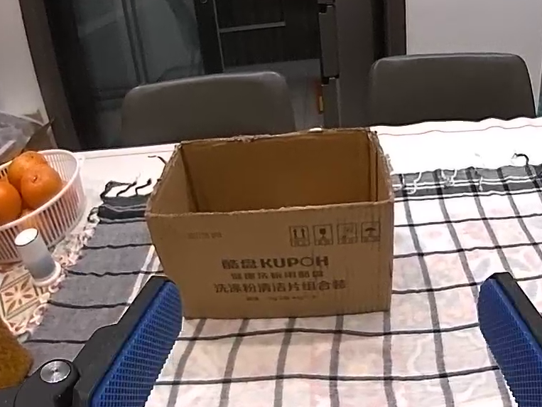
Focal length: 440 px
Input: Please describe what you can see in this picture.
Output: An open brown cardboard box sits on a table with a checked cloth, with a basket of orange fruit to the left, dark chairs behind, and blue gripper fingers at the front.
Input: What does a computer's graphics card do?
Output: It processes and produces the images that are shown on a display.
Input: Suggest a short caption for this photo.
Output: Open cardboard box on a checked tablecloth
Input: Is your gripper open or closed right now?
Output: It is open.
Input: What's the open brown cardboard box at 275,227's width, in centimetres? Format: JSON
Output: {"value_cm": 22.9}
